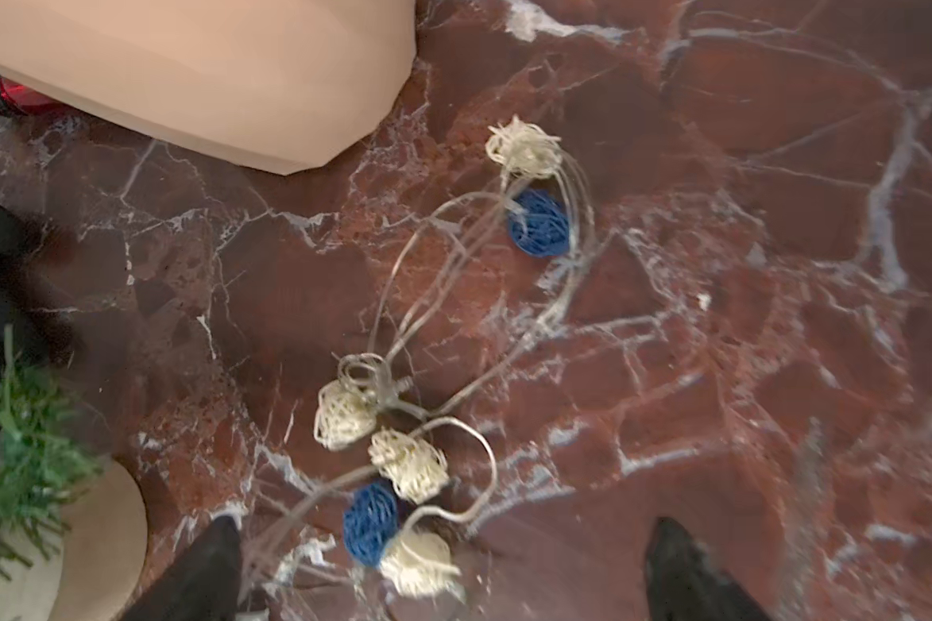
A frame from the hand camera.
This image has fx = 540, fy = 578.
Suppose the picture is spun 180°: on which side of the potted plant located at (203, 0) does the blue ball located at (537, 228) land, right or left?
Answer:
left
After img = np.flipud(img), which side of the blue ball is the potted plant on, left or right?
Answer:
left
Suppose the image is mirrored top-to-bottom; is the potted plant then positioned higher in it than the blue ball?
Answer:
no
